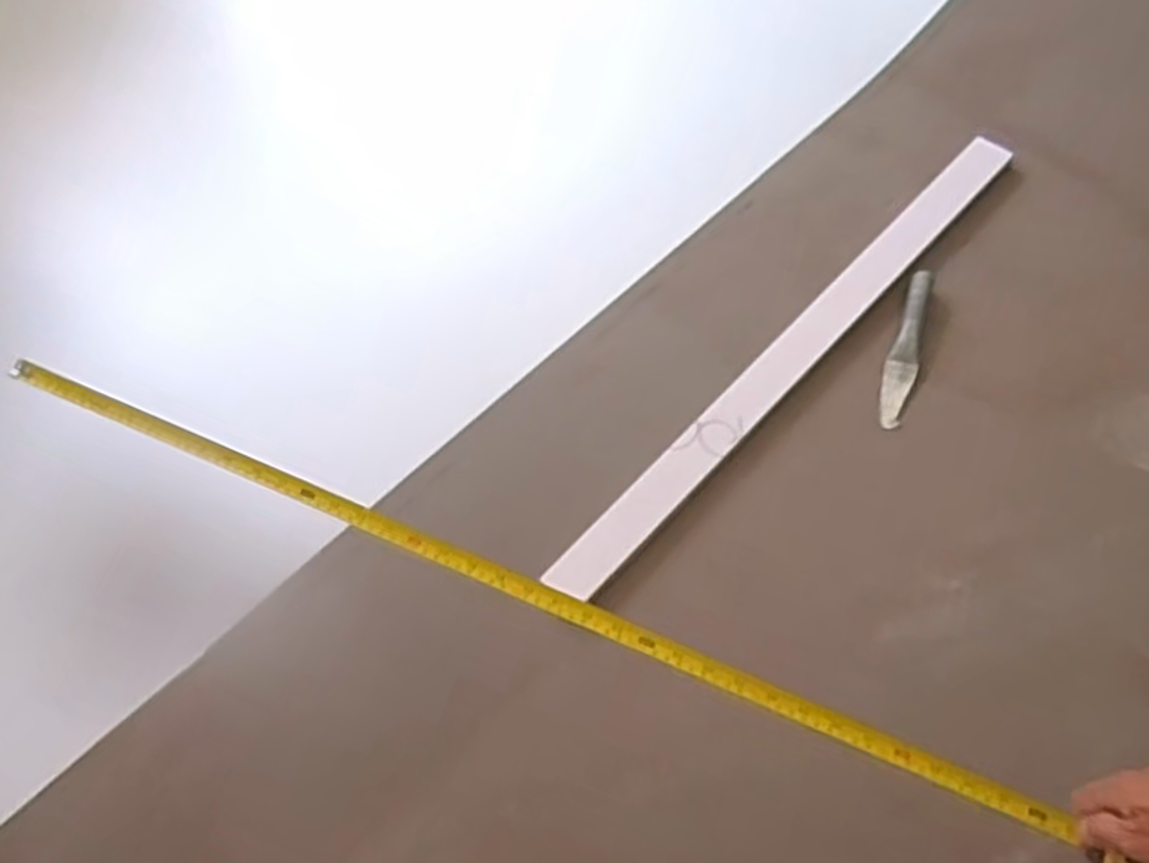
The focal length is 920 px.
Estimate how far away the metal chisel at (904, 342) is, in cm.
104.9
